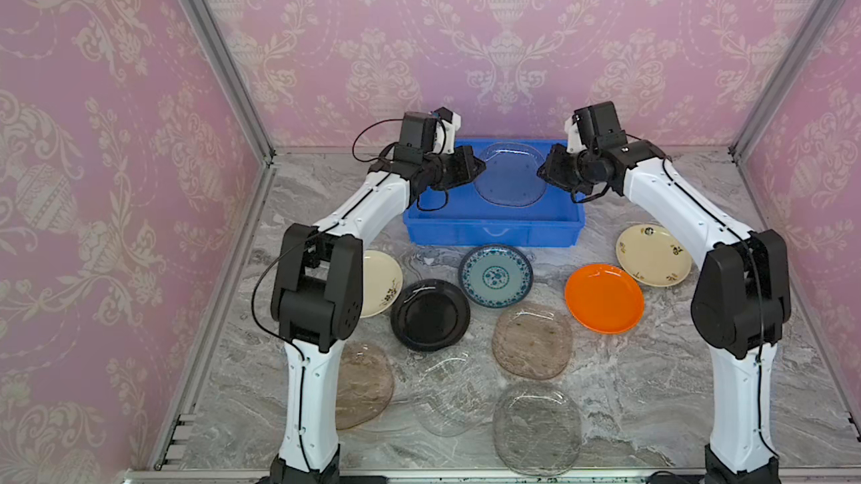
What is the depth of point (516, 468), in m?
0.783
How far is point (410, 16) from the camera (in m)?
0.996
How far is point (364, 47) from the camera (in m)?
1.049
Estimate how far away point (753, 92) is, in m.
1.141
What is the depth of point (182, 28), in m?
0.941
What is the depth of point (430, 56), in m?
1.064
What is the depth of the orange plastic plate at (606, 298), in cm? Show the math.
Actual span ≈ 13.5 cm
Endpoints: (606, 262), (606, 334)
Apparent span = 334 − 262 = 72 px
Focal length ≈ 500 px
Distance from the camera = focal length × actual span ÷ apparent span = 500 × 13.5 ÷ 72 = 93.8 cm
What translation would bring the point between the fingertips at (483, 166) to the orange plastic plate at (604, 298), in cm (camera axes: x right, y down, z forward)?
23.4, 25.8, -3.0
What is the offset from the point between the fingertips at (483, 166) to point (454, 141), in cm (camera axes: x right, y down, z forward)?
-5.5, -4.2, -7.9
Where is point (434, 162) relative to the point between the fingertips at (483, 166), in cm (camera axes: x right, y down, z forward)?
-8.7, 0.0, -12.6
